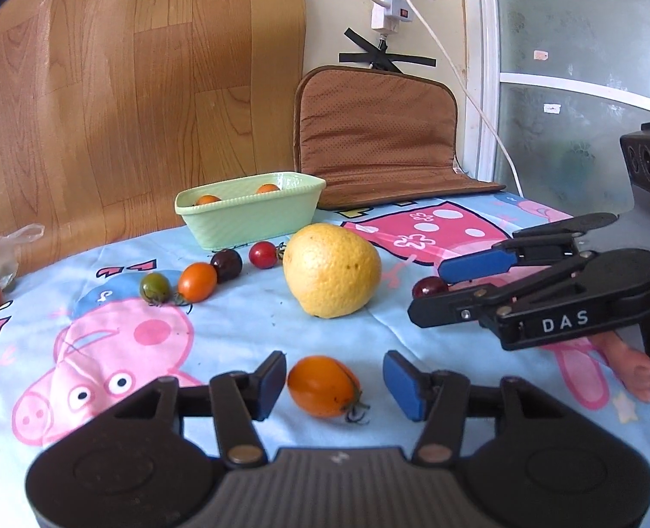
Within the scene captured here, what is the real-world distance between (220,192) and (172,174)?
3.72 inches

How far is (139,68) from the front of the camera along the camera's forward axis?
0.346 metres

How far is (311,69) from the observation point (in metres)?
0.480

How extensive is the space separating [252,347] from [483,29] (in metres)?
0.782

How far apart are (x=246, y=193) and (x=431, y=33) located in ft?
1.312

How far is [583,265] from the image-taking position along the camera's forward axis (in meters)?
0.120

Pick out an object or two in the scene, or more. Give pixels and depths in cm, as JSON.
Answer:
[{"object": "orange tomato", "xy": [323, 392], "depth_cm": 13.2}, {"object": "big yellow citrus fruit", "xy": [332, 275], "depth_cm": 18.8}, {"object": "green bowl", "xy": [250, 218], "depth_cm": 33.2}, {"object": "brown cushion", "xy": [375, 134], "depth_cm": 56.0}, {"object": "Peppa Pig cloth", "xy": [117, 354], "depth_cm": 18.6}, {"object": "green tomato", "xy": [155, 288], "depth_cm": 23.5}]

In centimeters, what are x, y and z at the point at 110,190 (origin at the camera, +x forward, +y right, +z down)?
(41.7, -34.1, -12.1)

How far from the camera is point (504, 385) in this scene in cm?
8.2

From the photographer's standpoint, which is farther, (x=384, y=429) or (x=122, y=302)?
(x=122, y=302)

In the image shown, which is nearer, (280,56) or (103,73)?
(103,73)

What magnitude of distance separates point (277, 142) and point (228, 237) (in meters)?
0.254

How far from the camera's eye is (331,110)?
510 millimetres

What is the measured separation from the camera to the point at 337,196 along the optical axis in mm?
478

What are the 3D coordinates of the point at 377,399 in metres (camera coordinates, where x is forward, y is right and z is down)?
(0.154, 0.027, 0.070)

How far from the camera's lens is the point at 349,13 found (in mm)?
454

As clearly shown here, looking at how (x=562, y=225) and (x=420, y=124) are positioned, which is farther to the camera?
(x=420, y=124)

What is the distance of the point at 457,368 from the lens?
169mm
